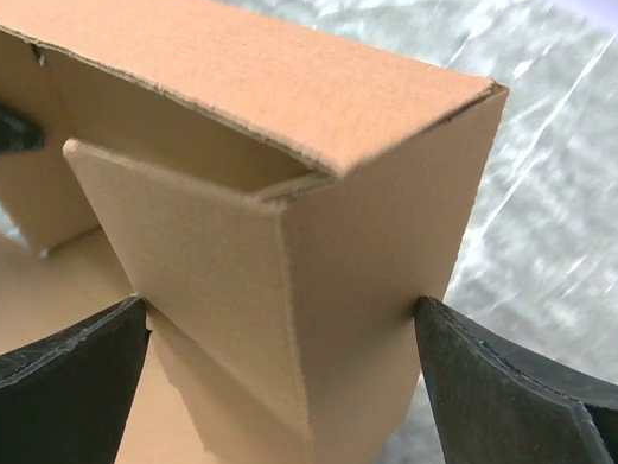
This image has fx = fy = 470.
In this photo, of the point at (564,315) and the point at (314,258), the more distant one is the point at (564,315).
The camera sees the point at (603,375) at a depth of 289mm.
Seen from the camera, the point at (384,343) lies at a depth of 152mm.
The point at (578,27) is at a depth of 438mm.
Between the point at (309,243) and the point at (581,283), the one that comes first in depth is the point at (309,243).
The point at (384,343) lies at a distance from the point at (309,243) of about 75mm.
